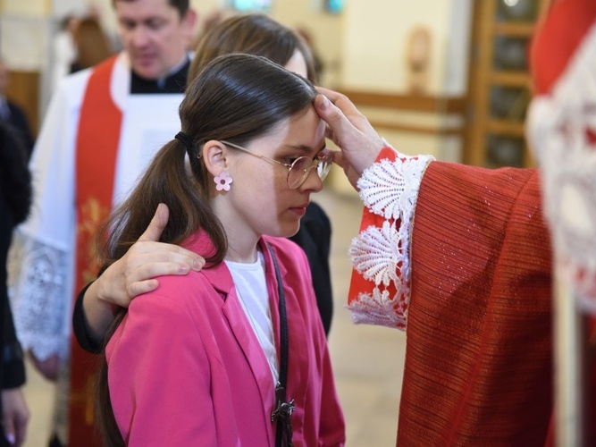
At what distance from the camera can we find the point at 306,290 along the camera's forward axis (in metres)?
1.72

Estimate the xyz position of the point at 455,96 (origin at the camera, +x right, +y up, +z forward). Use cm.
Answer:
(179, 145, 938)

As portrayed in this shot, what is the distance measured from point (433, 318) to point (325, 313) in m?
0.64

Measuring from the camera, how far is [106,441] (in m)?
1.51

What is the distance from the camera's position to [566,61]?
0.83 m

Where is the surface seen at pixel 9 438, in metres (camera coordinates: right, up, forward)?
(-0.73, -0.54, 2.09)

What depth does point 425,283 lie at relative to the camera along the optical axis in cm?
149

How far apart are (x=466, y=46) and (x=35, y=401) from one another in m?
6.68

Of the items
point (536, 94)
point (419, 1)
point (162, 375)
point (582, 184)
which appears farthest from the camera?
point (419, 1)

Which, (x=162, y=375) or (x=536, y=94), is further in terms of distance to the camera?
(x=162, y=375)

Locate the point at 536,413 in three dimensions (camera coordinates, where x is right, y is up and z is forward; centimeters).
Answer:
(41, -32, 140)

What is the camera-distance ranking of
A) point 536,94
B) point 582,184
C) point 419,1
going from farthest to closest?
point 419,1
point 536,94
point 582,184

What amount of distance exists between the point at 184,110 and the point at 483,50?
8.21m

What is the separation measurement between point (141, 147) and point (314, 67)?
72 cm

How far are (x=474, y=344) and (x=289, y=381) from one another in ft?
1.18

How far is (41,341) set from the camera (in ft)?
8.52

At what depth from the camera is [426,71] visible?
927cm

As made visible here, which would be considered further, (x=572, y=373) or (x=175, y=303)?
(x=175, y=303)

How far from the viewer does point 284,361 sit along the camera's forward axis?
1.56 meters

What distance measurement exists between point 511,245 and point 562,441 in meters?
0.60

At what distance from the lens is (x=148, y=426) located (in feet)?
4.31

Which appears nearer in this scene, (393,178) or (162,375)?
(162,375)

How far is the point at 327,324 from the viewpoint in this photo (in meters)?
2.12
